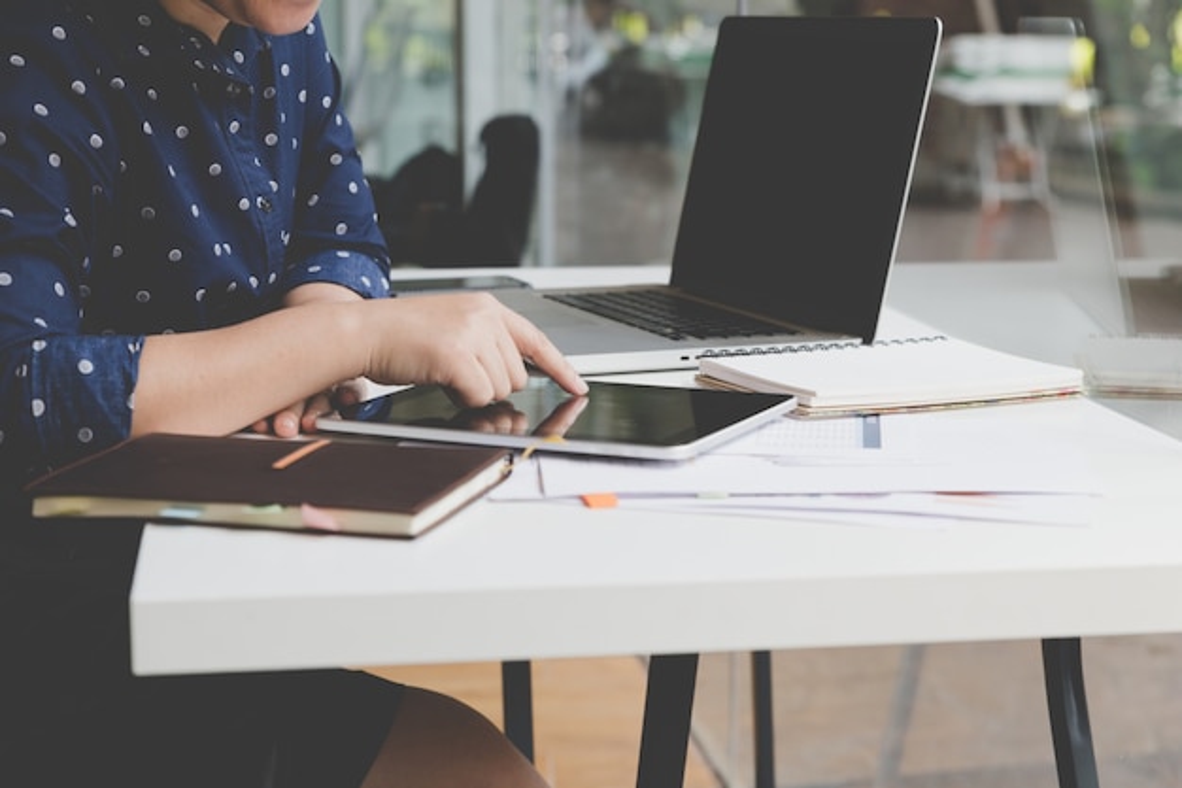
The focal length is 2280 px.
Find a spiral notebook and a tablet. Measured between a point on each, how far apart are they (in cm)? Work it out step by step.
Spiral notebook: pixel (892, 375), depth ≈ 115.4 cm
Tablet: pixel (571, 420), depth ≈ 105.5 cm
Offset across the image ≈ 16.3 cm
Depth offset = 115.4 - 105.5 = 9.9 cm
Distance = √(offset across the image² + depth offset²) = √(16.3² + 9.9²) = 19.1 cm
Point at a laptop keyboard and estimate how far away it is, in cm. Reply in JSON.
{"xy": [669, 314], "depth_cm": 139.6}
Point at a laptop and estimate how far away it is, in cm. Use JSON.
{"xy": [773, 199], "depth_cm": 144.2}
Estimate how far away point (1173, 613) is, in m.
0.903
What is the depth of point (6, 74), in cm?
110.1
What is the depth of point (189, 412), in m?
1.043
